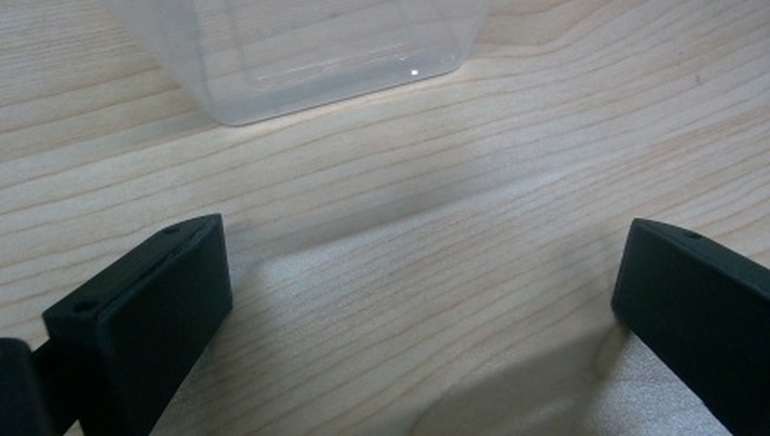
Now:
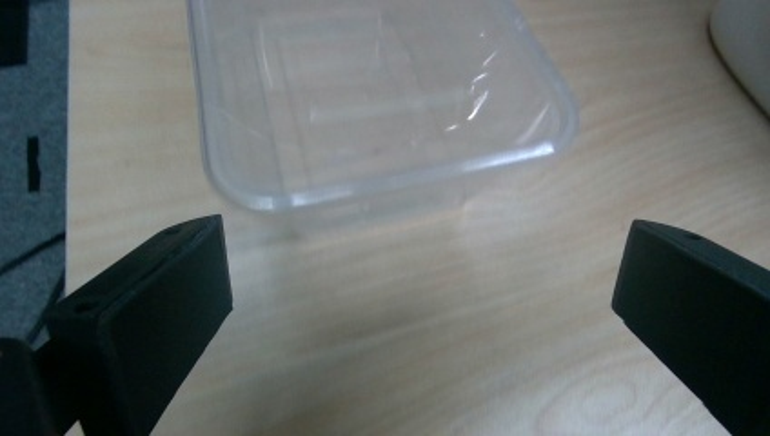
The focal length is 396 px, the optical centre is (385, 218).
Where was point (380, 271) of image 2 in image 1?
[339, 158]
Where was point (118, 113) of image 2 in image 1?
out of view
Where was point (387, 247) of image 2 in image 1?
[349, 127]
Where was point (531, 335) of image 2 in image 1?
[573, 230]
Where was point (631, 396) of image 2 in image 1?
hidden
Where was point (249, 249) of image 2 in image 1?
[152, 144]
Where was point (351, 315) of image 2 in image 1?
[296, 218]
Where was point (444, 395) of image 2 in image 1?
[441, 323]
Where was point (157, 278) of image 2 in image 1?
on the gripper
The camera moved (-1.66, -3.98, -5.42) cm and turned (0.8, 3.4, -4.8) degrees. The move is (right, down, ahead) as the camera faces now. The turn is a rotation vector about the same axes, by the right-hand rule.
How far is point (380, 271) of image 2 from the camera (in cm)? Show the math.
Match in image 1: (339, 158)
Lens distortion: small
Corrected for the turn = (339, 158) rotated by (-0.8, -3.4, 4.8) degrees = (320, 159)
Shift in y = 159 - 271 = -112 px
Pixels from centre = 159 - 218 = -59 px
Depth = (focal length · move down - pixels from centre · move ahead) / shift = (396 · (-3.98) - (-59) · (-5.42)) / (-112) = (-1576.08 - 319.78) / (-112) = -1895.86 / (-112) = 16.9 cm
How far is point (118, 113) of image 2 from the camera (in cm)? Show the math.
Match in image 1: out of view, so can't triangulate
Depth ≈ 19.0 cm
